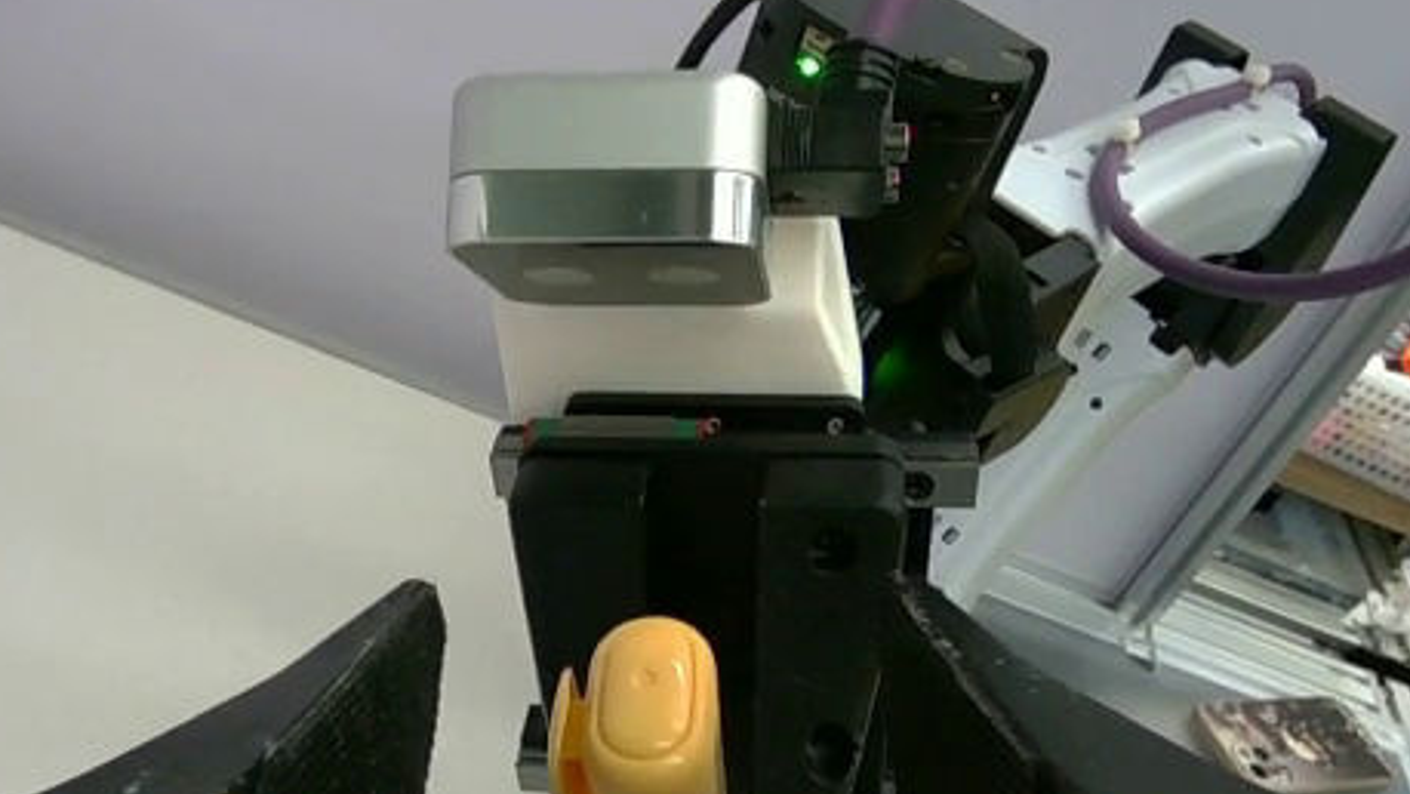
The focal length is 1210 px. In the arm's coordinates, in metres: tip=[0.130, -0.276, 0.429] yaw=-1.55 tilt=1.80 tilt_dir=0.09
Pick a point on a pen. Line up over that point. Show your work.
Pen: pixel (635, 740)
Spot straight below the gripper: below the image
Offset right in the image ≈ -0.004 m
Offset up in the image ≈ -0.029 m (measured in the arm's xy plane; from this camera angle, the point appears above the landing spot)
Image right, in the arm's axes = (cos(yaw), sin(yaw)) = (cos(-1.55), sin(-1.55)) = (0.021, -1.000)
Image up, in the arm's axes = (-sin(yaw), cos(yaw)) = (1.000, 0.021)
Move = offset right × image right + offset up × image up = -0.004 × (0.021, -1.000) + (-0.029) × (1.000, 0.021) = (-0.029, 0.003) m
New position = tip + move = (0.130, -0.276) + (-0.029, 0.003) = (0.101, -0.273) m
Length of the move = √((-0.029)² + 0.003²) = 0.029 m
Lined up to begin with (within 0.02 m)? 0.029 ≥ 0.02, so no
